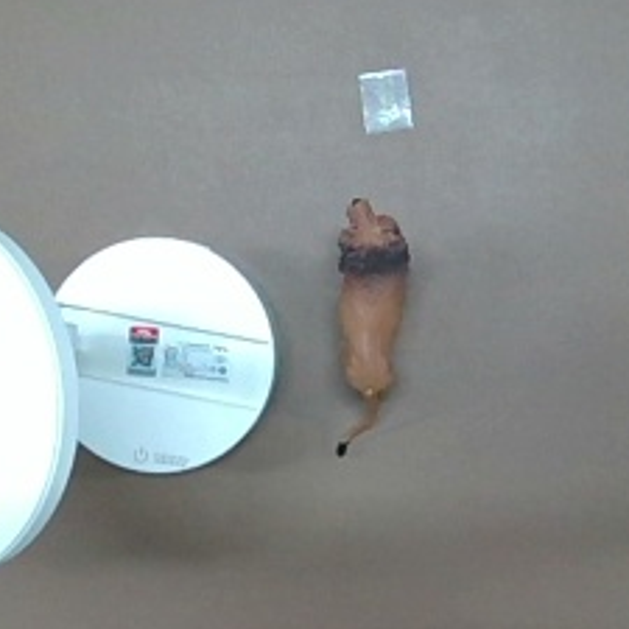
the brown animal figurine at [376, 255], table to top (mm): 71
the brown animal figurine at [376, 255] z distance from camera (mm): 490
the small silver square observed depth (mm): 548
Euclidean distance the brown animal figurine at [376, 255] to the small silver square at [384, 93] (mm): 108
